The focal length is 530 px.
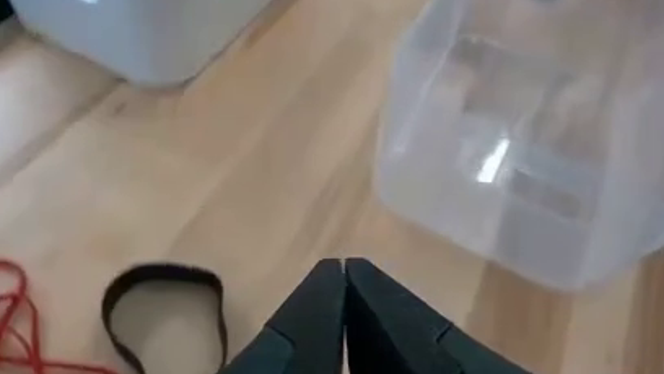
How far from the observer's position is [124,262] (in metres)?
0.23

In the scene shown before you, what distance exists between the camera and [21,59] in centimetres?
29.8

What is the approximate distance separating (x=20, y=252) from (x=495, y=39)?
324mm

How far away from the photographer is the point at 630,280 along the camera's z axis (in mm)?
269

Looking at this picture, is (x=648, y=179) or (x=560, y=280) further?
(x=648, y=179)

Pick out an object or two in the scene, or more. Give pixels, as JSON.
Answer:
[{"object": "black band", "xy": [163, 309]}]

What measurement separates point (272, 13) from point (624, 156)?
24.0 cm

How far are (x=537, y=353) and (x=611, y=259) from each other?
0.227 ft

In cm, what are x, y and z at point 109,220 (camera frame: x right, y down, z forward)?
(-10.5, 1.6, 24.3)

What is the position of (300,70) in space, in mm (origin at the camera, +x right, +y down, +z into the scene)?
(-20, -72, 329)

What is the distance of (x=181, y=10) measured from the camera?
261 millimetres

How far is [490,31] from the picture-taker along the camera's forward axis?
0.39 metres

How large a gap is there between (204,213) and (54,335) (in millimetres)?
84

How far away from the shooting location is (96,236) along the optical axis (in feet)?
0.78

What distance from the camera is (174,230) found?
24.6 centimetres

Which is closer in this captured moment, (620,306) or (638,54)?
(620,306)

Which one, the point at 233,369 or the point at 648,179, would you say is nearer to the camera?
the point at 233,369

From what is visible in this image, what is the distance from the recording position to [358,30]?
36.3 centimetres
